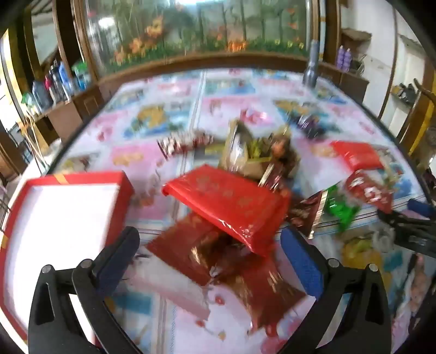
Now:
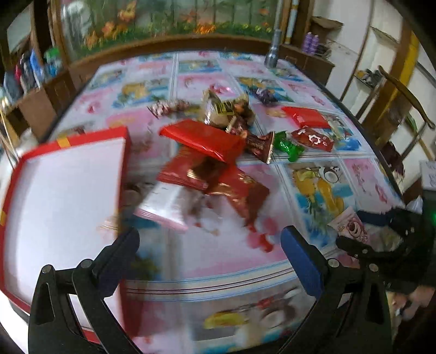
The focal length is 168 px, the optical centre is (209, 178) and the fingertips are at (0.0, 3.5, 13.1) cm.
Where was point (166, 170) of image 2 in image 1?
[166, 241]
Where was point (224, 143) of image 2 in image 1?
[253, 213]
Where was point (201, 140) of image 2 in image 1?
[218, 207]
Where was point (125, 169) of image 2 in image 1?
[117, 229]
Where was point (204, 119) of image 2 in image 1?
[228, 165]
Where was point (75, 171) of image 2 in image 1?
[67, 216]
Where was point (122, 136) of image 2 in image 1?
[117, 183]
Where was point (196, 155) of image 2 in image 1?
[209, 226]
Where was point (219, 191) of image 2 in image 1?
[235, 289]
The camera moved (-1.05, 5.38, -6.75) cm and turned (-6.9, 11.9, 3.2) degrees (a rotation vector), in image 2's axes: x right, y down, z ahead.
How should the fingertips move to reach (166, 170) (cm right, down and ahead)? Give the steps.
Same point in image 1: (166, 241)
Lens distortion: too large to triangulate
Depth ≈ 17.5 cm
Right of the camera = (x - centre x) · depth / focal length = (166 - 209) · 17.5 / 168 = -4.5 cm
Down from the camera = (y - centre y) · depth / focal length = (170 - 178) · 17.5 / 168 = -0.8 cm
From the fingertips = (right, down, depth) - fingertips = (-4.5, -0.8, 17.5) - (0.0, 3.5, 13.1) = (-4.5, -4.3, 4.4) cm
Is that point where the fingertips would close? no
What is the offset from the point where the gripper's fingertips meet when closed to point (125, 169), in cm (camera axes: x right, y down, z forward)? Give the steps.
Same point in image 1: (117, 229)
Lens distortion: too large to triangulate
Depth ≈ 19.0 cm
Right of the camera ≈ -10.4 cm
Down from the camera ≈ -1.1 cm
From the fingertips = (right, down, depth) - fingertips = (-10.4, -1.1, 19.0) - (0.0, 3.5, 13.1) = (-10.4, -4.6, 5.9) cm
Is that point where the fingertips would close? no
